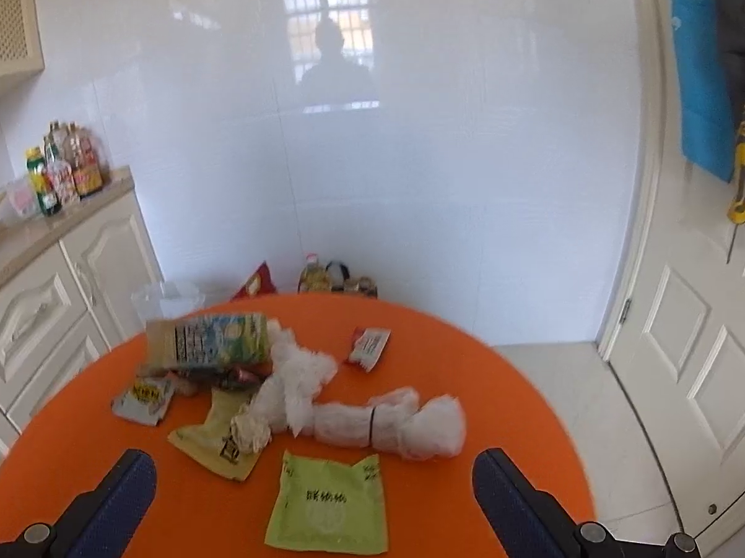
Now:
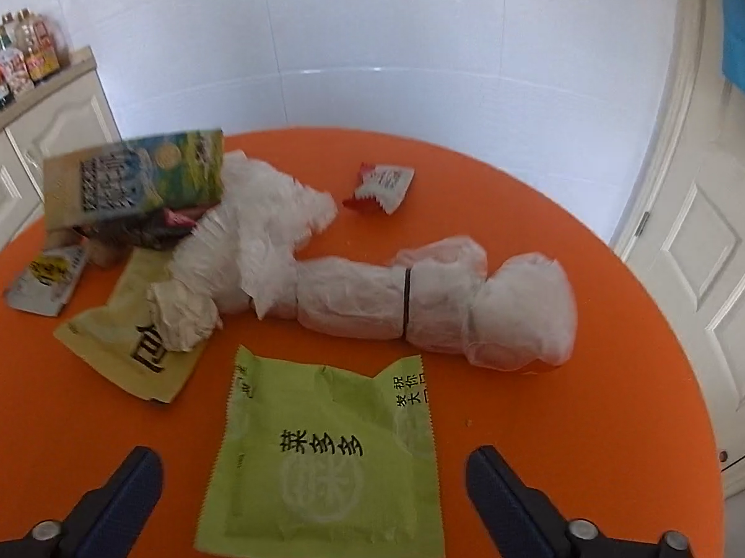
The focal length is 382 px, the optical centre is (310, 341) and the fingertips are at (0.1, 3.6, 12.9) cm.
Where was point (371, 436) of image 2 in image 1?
[351, 494]
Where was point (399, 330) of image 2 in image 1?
[366, 442]
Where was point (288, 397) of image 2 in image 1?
[309, 475]
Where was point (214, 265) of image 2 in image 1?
[269, 407]
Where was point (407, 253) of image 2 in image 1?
[374, 399]
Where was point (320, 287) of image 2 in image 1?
[326, 420]
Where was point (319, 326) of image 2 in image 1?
[325, 440]
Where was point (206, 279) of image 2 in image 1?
[265, 415]
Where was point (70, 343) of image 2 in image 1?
[180, 446]
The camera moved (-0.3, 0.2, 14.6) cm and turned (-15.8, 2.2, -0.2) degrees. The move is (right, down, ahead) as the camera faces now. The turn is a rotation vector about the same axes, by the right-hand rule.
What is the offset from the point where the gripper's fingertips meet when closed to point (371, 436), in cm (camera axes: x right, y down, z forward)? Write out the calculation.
Match in image 1: (351, 494)
Lens distortion: too large to triangulate
Depth by eye ~ 12.8 cm
Right of the camera = (x - centre x) * depth / focal length = (371 - 310) * 12.8 / 382 = 2.0 cm
Down from the camera = (y - centre y) * depth / focal length = (436 - 341) * 12.8 / 382 = 3.2 cm
From the fingertips = (right, down, depth) - fingertips = (2.0, 3.2, 12.8) - (0.1, 3.6, 12.9) = (1.9, -0.4, -0.1) cm
If I closed now, would that point be between the fingertips? yes
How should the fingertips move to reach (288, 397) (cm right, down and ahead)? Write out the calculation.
Match in image 1: (309, 475)
Lens distortion: too large to triangulate
Depth by eye ~ 13.7 cm
Right of the camera = (x - centre x) * depth / focal length = (288 - 310) * 13.7 / 382 = -0.8 cm
Down from the camera = (y - centre y) * depth / focal length = (397 - 341) * 13.7 / 382 = 2.0 cm
From the fingertips = (right, down, depth) - fingertips = (-0.8, 2.0, 13.7) - (0.1, 3.6, 12.9) = (-0.9, -1.6, 0.8) cm
If I closed now, would that point be between the fingertips? maybe
